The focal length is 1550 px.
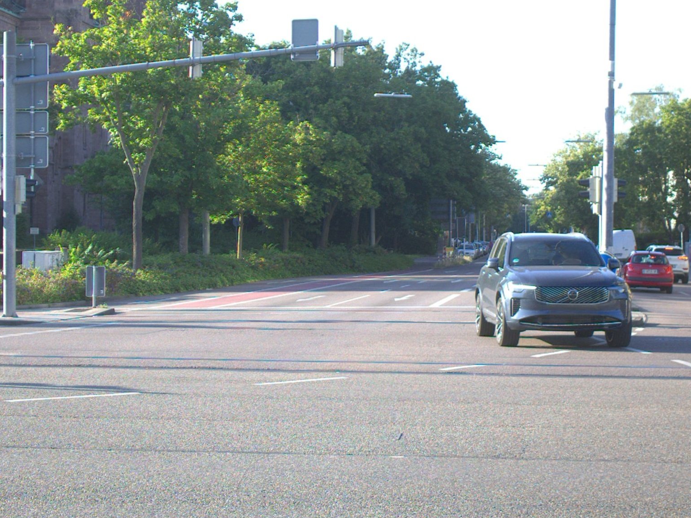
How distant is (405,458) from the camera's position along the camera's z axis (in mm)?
10516

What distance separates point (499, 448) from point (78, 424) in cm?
355

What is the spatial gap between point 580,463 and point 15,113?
26612 millimetres

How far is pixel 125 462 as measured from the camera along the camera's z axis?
1014 centimetres

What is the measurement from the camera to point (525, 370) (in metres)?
19.1

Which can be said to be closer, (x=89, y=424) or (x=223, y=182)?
(x=89, y=424)

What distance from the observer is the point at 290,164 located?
74.7 metres

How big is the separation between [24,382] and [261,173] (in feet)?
190

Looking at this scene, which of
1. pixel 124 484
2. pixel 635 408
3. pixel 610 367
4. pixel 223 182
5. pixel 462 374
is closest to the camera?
pixel 124 484

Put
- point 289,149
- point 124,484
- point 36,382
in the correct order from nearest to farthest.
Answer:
1. point 124,484
2. point 36,382
3. point 289,149

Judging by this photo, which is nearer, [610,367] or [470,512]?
[470,512]

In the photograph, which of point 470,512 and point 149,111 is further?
point 149,111

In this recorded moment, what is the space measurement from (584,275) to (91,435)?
12.9m

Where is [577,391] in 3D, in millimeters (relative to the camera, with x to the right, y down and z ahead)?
(2389, 1362, 15979)

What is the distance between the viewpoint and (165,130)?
2246 inches

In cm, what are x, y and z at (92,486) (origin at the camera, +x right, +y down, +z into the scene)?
(-152, 136, 925)

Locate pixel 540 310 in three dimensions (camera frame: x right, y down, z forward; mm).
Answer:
(2895, 760, 23021)

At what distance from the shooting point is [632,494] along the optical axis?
29.9 ft

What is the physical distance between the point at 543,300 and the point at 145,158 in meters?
36.5

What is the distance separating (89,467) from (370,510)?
7.47 feet

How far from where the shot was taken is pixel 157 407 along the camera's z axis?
13641mm

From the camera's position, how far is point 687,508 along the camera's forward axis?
8733mm

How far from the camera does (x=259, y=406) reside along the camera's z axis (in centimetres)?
1392
